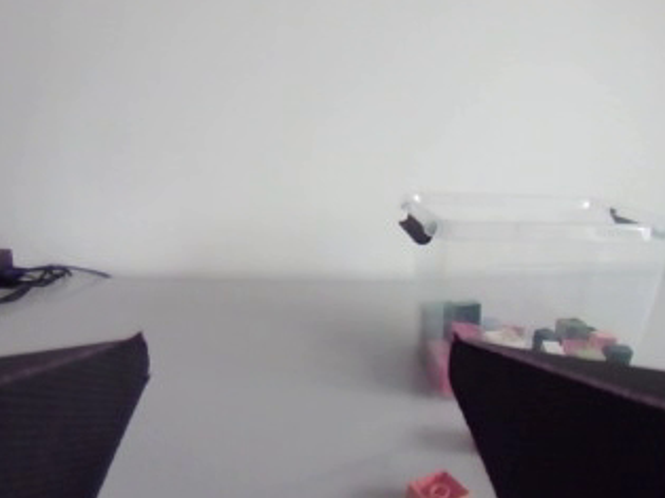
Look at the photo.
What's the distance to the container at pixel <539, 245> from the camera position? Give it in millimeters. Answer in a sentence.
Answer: Seen from the camera, the container at pixel <539, 245> lies at a depth of 379 mm.
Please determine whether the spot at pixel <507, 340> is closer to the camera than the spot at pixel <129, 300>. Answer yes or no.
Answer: yes
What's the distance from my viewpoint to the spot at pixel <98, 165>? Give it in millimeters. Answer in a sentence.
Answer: The distance between the lens and the spot at pixel <98, 165> is 750 mm.
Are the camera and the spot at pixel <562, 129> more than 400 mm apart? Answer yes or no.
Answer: yes
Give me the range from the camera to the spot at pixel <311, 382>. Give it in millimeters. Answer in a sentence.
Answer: The photo places the spot at pixel <311, 382> at a depth of 474 mm.
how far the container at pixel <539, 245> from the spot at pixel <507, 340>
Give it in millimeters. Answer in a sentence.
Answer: Measured in 3D, the distance from the container at pixel <539, 245> to the spot at pixel <507, 340> is 104 mm.
